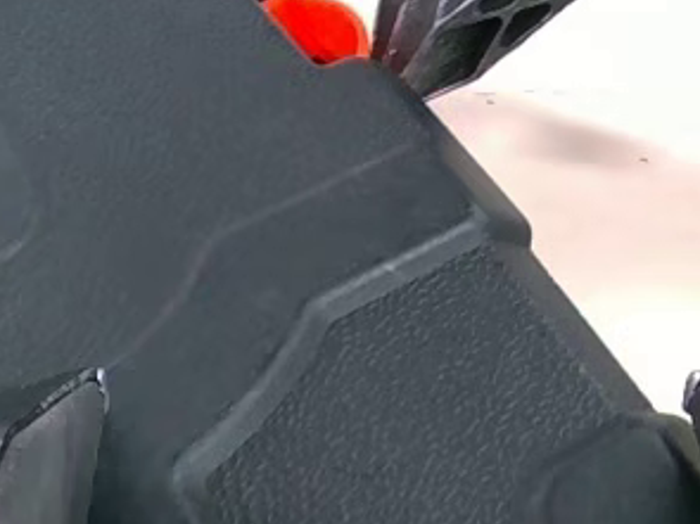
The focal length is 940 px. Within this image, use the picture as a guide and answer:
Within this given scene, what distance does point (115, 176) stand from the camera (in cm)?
12.3

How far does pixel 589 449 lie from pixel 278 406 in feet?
0.116

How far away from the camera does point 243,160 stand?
0.127 meters

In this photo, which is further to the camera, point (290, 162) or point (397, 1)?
point (397, 1)

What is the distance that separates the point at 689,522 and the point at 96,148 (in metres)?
0.087

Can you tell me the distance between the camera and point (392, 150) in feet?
0.429

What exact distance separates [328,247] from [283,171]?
14 mm

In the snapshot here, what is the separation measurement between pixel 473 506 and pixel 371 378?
0.062 feet

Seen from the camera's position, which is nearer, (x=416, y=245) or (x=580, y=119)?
(x=416, y=245)

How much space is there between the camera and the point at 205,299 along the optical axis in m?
0.113

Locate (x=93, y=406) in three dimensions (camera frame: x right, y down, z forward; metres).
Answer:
(-0.027, 0.015, 0.097)

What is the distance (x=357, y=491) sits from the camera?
10.0 centimetres

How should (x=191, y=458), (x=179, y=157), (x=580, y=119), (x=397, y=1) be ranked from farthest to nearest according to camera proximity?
(x=580, y=119) → (x=397, y=1) → (x=179, y=157) → (x=191, y=458)

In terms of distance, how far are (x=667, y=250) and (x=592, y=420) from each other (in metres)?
0.103

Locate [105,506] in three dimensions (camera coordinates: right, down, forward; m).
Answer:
(-0.027, 0.027, 0.099)

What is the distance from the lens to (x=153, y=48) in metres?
0.140

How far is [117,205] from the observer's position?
0.121m

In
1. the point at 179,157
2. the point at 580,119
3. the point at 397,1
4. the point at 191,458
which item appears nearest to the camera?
the point at 191,458

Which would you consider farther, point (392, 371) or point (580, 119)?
point (580, 119)

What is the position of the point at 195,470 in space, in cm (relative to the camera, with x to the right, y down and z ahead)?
(-1.7, 2.3, 10.0)

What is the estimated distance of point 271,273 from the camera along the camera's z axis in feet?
0.382

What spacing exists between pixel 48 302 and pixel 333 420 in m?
0.037

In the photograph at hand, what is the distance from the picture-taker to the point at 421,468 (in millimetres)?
102
